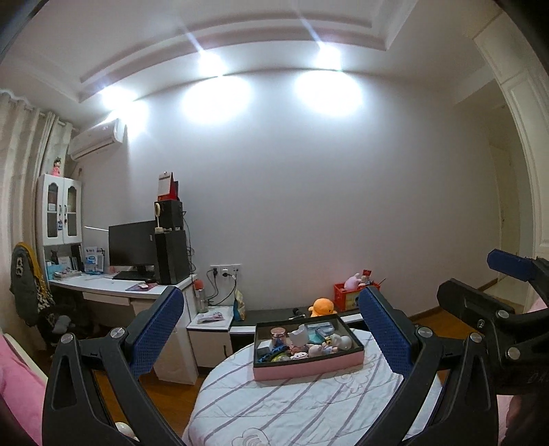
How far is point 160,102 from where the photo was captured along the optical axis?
163.5 centimetres

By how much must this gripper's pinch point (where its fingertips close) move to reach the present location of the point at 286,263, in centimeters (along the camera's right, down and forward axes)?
(13.0, 25.7, 146.3)

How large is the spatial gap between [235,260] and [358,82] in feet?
6.672

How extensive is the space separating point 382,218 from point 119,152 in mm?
2540

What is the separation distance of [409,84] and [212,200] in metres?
2.476

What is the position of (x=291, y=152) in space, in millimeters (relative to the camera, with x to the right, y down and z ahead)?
(178, -579, 1606)

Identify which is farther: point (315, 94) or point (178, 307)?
point (315, 94)

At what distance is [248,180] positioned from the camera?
5.265 ft

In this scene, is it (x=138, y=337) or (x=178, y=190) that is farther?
(x=178, y=190)

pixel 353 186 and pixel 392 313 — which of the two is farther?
pixel 353 186

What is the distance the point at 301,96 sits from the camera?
5.297 ft

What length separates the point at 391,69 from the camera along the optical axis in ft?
4.774

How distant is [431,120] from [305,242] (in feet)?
6.533

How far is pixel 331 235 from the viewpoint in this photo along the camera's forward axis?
5.234ft

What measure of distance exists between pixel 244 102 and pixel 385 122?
1.324 meters

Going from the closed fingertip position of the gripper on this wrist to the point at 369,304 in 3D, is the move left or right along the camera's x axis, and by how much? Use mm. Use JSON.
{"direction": "right", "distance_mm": 51}

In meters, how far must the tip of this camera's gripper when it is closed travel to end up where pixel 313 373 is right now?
0.440

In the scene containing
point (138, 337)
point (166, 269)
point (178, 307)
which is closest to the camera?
point (138, 337)

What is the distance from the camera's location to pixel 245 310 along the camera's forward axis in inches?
62.33

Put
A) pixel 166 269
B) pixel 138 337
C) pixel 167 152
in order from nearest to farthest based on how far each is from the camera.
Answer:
pixel 138 337 < pixel 166 269 < pixel 167 152

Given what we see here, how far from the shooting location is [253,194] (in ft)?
5.258

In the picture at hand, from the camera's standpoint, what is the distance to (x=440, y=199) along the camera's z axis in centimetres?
159.3

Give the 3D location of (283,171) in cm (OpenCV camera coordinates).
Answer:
(11.3, -42.2, 160.4)

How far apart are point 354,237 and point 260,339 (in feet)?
4.075

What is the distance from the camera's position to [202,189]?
1608mm

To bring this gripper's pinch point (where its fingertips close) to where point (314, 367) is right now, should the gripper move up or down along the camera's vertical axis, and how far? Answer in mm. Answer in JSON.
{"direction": "down", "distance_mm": 301}

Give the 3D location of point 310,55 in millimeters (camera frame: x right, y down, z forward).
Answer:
(367, -1542, 1422)
